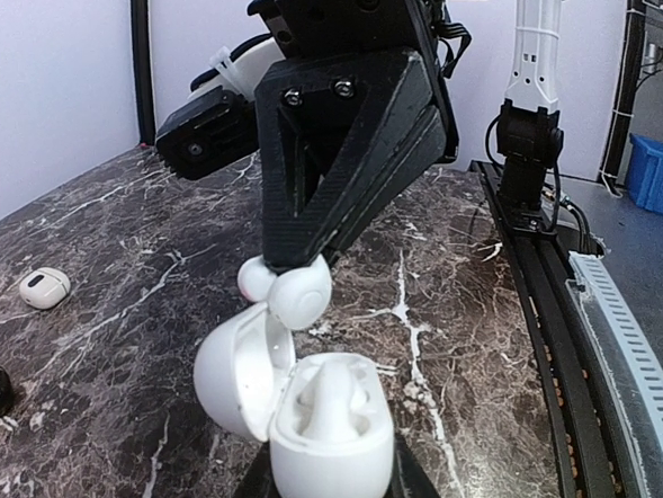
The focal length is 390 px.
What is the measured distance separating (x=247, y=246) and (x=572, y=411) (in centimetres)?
33.4

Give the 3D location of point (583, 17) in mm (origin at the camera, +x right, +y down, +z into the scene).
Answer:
(470, -427, 521)

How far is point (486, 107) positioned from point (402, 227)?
38.5cm

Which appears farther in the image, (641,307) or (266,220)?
(641,307)

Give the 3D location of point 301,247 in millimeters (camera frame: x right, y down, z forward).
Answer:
(-9, 0, 109)

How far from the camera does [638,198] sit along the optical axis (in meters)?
0.55

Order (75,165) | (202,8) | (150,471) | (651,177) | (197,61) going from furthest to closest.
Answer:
(197,61)
(202,8)
(75,165)
(651,177)
(150,471)

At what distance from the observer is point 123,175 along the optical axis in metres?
0.60

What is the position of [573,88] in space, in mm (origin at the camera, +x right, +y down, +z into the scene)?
(462, -304, 593)

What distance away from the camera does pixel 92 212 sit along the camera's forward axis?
466 mm

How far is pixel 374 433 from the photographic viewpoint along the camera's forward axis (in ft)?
0.21

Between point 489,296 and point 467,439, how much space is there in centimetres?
15.9

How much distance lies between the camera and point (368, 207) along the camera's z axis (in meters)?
0.12

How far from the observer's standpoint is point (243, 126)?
0.577 feet

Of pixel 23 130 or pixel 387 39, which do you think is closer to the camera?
pixel 387 39

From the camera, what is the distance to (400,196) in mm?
529

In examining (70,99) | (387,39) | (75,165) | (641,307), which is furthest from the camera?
(75,165)

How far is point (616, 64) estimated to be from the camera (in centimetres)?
54.2

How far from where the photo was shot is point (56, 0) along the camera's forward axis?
1.534 feet

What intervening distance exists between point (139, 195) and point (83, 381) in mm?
355

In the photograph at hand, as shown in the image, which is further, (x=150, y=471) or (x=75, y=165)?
(x=75, y=165)

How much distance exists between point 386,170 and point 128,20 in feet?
2.83

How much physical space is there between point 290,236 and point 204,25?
30.87 inches
